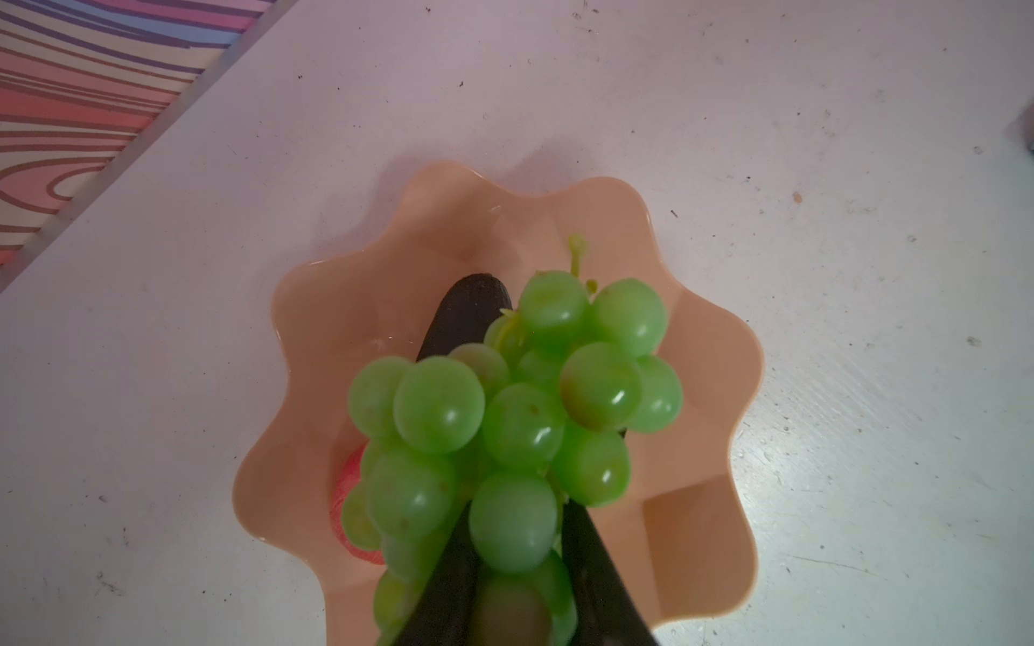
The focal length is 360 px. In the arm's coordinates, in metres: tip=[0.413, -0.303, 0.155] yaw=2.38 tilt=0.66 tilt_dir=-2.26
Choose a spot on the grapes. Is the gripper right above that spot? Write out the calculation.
Grapes: pixel (521, 414)
Spot straight below the gripper: (517, 525)
Offset right in the image ≈ 0.002 m
Offset up in the image ≈ 0.028 m
Image right, in the arm's axes = (cos(yaw), sin(yaw)) = (cos(2.38), sin(2.38)) = (-0.724, 0.690)
Image up, in the arm's axes = (-sin(yaw), cos(yaw)) = (-0.690, -0.724)
Move = offset right * image right + offset up * image up = 0.002 * (-0.724, 0.690) + 0.028 * (-0.690, -0.724) = (-0.021, -0.019) m
Target = tip + move = (0.413, -0.303) + (-0.021, -0.019) = (0.392, -0.322) m
Distance to move = sqrt((-0.021)^2 + (-0.019)^2) = 0.028 m
Lined up (within 0.02 m)? 0.028 >= 0.02, so no
